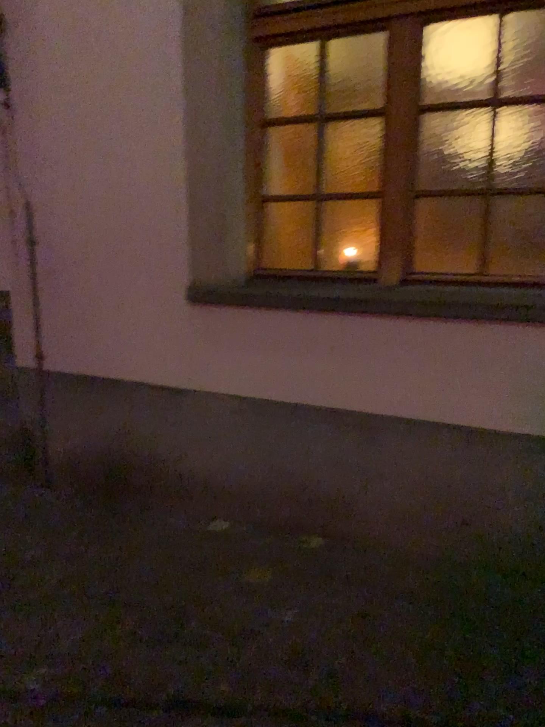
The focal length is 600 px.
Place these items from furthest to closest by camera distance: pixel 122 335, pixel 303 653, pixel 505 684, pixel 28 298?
pixel 28 298 → pixel 122 335 → pixel 303 653 → pixel 505 684

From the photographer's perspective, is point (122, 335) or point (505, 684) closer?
point (505, 684)

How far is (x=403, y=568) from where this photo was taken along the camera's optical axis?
230cm

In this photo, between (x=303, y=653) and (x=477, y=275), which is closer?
(x=303, y=653)

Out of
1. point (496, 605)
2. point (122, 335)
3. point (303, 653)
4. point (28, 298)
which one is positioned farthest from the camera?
point (28, 298)

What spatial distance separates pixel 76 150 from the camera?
2.88m

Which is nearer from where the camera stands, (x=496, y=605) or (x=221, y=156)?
(x=496, y=605)

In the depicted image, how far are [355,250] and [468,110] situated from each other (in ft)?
2.23

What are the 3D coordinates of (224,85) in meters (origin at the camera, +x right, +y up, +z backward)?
(-0.20, 1.17, -2.61)

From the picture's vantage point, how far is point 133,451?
3.00m

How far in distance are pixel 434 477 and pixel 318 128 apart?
4.98 ft

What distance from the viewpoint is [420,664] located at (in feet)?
5.85

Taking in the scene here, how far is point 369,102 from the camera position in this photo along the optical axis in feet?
8.01

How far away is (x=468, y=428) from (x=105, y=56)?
7.32 ft

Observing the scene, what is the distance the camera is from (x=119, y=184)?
9.19 ft

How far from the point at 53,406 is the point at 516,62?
265cm

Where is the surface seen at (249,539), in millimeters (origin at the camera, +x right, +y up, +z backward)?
(-93, -792, -2590)

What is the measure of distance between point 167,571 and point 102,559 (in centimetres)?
31

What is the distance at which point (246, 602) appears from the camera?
2.14m

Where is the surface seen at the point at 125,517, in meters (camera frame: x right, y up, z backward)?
(-0.70, -0.77, -2.88)

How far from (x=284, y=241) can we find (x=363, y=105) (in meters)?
0.65

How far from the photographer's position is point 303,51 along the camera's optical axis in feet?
8.29

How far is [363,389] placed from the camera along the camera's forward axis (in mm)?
2414
